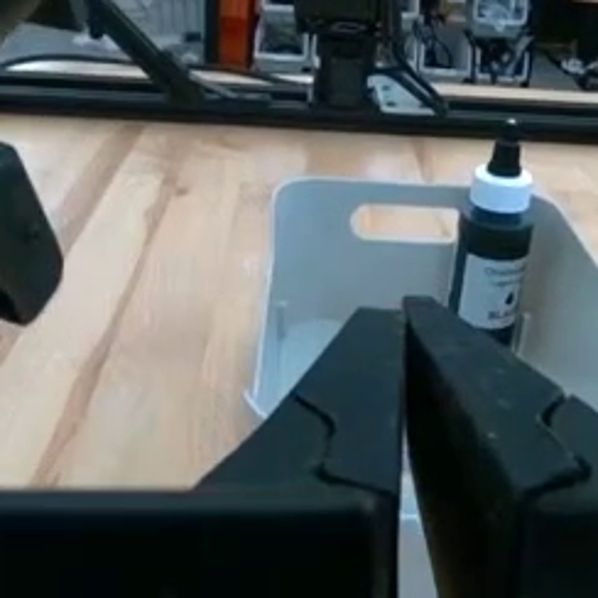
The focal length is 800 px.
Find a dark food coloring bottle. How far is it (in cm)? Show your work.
Position in the image: (496, 214)
Edge pixels: (458, 226), (531, 235)
Size in pixels = √((531 - 458)² + (235 - 226)²) = 74 px
Physical size ≈ 3.4 cm
Depth = focal length × physical size / size in pixels = 800 × 3.4 / 74 = 36.8 cm
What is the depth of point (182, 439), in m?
0.334
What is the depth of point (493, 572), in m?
0.066
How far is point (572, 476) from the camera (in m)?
0.059
